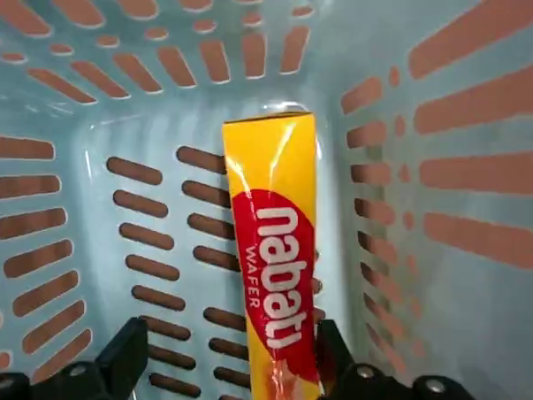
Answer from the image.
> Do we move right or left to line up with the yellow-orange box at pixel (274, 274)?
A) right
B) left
A) right
